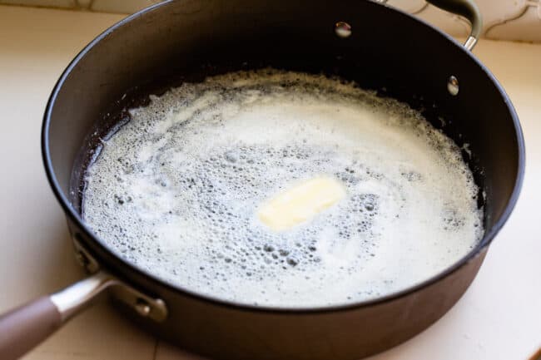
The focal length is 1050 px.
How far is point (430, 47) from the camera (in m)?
0.651
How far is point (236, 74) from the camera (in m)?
0.702
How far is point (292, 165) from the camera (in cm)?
64.1
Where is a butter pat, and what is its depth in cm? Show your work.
Position in the image: (300, 203)
Opposite edges: (260, 220), (342, 184)
Size in pixels = √((342 − 260)² + (220 − 184)²) = 90 px
True size ≈ 5.2 cm
Depth = focal length × true size / size in pixels = 1050 × 5.2 / 90 = 60.7 cm
